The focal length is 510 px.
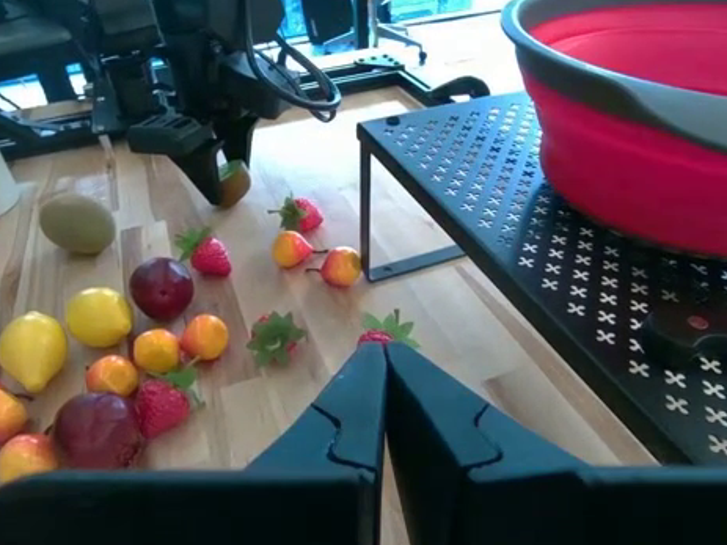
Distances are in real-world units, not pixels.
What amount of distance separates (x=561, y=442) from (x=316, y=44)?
350.8 centimetres

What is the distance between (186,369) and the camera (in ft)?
1.12

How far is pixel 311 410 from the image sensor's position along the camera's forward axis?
0.241ft

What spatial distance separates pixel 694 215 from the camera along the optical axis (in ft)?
0.65

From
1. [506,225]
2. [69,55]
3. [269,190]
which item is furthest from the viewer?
[69,55]

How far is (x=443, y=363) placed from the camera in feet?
1.16

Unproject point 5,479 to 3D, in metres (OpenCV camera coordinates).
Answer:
(-0.202, 0.117, 0.276)

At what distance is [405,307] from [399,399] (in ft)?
1.03

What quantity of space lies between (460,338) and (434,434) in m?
0.31

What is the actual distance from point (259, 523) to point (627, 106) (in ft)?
0.56

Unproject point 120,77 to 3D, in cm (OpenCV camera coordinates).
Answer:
(-30.3, -24.2, 61.8)

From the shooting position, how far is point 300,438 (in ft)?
0.21

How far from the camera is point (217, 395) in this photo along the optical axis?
338 millimetres

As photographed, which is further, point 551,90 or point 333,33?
point 333,33

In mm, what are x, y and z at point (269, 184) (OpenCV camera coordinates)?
(-103, -95, 550)

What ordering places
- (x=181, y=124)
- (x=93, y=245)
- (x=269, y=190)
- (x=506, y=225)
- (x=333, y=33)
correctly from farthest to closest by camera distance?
(x=333, y=33), (x=269, y=190), (x=93, y=245), (x=181, y=124), (x=506, y=225)

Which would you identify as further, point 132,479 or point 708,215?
point 708,215

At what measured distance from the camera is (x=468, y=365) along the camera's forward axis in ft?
1.16

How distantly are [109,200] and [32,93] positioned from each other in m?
0.54

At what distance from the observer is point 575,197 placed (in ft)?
0.76

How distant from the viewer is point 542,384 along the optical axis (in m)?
0.34

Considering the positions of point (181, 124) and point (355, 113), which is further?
point (355, 113)

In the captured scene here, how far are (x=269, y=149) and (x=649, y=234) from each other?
0.48m
